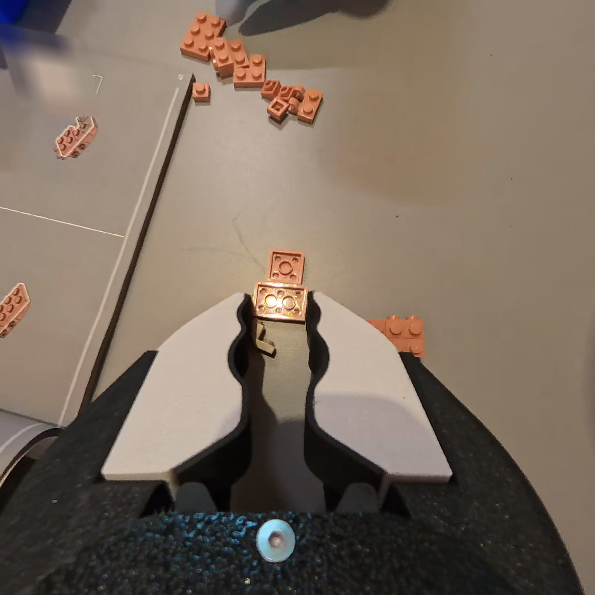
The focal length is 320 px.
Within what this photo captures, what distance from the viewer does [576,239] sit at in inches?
6.12

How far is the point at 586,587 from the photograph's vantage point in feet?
0.397

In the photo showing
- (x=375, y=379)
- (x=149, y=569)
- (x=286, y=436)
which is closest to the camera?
(x=149, y=569)

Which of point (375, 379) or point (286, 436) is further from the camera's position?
point (286, 436)

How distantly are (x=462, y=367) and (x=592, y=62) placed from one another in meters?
0.168

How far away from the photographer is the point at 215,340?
0.096 m

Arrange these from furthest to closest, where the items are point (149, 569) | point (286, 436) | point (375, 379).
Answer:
point (286, 436) > point (375, 379) > point (149, 569)

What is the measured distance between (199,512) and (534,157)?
200mm

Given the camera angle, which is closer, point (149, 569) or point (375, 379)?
point (149, 569)

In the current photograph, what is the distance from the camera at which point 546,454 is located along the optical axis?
0.435ft

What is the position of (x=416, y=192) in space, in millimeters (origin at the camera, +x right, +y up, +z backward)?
(56, 49, -160)

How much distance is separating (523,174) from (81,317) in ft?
0.710

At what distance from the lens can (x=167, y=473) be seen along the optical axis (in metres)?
0.058

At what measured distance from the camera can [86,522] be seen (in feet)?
0.163

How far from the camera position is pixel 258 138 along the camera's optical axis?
166 millimetres

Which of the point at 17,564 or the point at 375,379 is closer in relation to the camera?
the point at 17,564

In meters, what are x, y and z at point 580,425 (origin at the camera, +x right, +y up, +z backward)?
(0.118, -0.054, -0.136)

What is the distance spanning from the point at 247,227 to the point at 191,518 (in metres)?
0.127

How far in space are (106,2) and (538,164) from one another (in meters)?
0.241

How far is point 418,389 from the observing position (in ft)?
0.267

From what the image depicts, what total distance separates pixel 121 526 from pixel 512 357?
6.07 inches

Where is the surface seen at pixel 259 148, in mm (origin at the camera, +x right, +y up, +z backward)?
(-19, 73, -165)

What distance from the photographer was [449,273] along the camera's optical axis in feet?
0.495
